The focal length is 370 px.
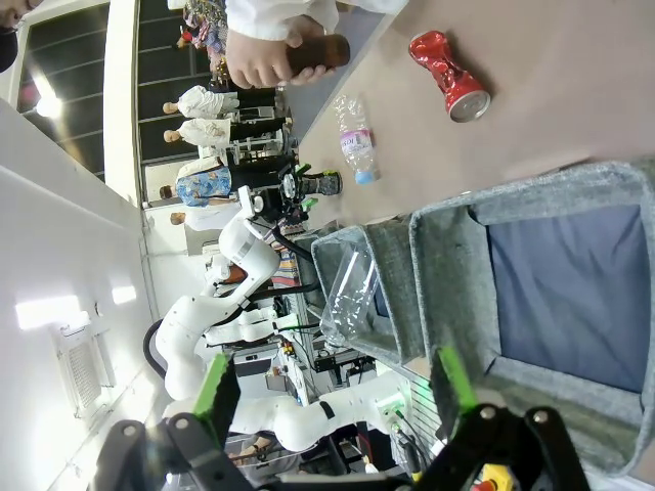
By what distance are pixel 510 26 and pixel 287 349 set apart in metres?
2.991

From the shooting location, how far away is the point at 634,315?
8.82 inches

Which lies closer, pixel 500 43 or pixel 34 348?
pixel 500 43

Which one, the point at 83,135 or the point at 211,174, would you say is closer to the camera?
the point at 211,174

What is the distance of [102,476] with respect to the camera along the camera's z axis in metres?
0.069

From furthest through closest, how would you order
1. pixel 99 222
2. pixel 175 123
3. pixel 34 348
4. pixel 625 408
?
pixel 175 123 → pixel 99 222 → pixel 34 348 → pixel 625 408

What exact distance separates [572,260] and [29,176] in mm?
3247

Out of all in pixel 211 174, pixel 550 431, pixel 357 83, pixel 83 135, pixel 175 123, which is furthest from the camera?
pixel 175 123

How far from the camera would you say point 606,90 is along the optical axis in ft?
0.711

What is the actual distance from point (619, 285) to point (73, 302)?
3.526m

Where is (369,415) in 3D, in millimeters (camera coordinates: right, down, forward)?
(124, 485, 1010)

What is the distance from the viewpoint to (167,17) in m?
5.654

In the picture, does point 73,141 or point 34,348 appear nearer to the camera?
point 34,348

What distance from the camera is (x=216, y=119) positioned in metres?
4.444

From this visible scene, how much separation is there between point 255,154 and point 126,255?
7.866 ft

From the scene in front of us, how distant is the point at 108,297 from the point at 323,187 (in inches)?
154.30

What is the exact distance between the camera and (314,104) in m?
3.371

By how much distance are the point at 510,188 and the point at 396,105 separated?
1.164ft

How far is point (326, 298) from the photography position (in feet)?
2.513

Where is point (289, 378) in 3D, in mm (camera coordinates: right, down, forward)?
(-345, 1121, 3103)

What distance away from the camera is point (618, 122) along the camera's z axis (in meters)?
0.215

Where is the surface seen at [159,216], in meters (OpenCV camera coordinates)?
(-3.034, -0.647, 6.089)

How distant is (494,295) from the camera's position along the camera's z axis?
0.400 metres
